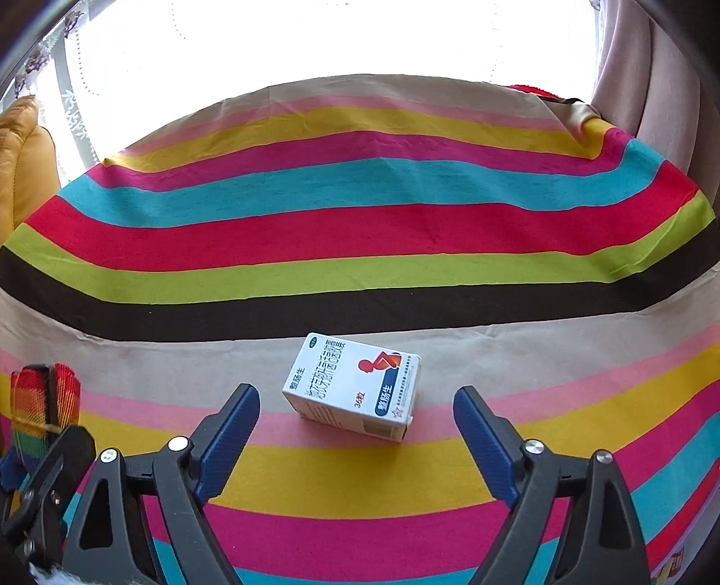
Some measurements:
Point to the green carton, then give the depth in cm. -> Green carton not visible
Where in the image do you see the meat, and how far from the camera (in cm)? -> No meat in this image
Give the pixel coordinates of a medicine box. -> (356, 387)
